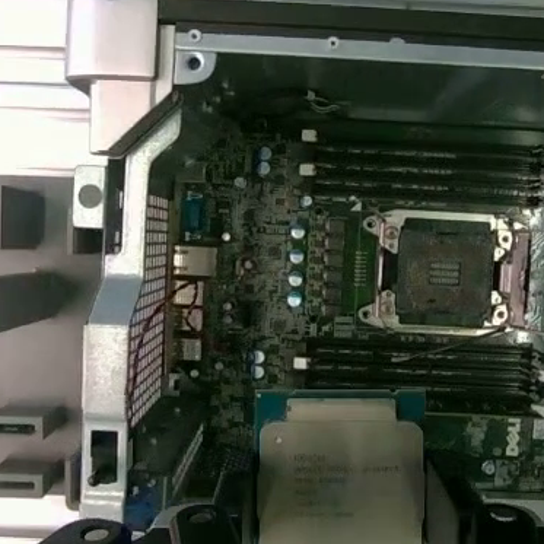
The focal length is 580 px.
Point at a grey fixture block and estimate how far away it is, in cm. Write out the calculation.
Position in the image: (18, 477)
Opposite edges: (24, 496), (25, 458)
Span in pixels = sqrt((25 - 24)^2 + (496 - 458)^2) = 38 px
Physical span ≈ 2.4 cm
Depth = focal length * physical span / span in pixels = 580 * 2.4 / 38 = 36.6 cm
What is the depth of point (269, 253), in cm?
35.9
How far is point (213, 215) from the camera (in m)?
0.361
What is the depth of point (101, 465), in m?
0.212
